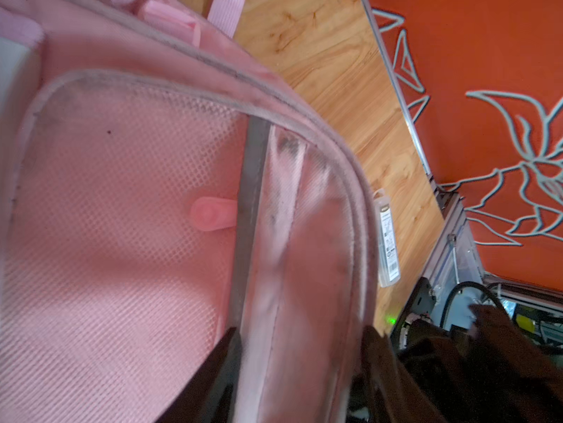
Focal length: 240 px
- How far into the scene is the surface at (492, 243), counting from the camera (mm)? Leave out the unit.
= 537
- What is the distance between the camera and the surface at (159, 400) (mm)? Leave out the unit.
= 128
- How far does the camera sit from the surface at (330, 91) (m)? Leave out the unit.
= 0.303
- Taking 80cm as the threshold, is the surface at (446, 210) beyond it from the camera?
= Nope.
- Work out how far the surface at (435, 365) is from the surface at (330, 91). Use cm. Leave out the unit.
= 28.8
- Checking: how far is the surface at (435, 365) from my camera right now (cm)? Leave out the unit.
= 12.8
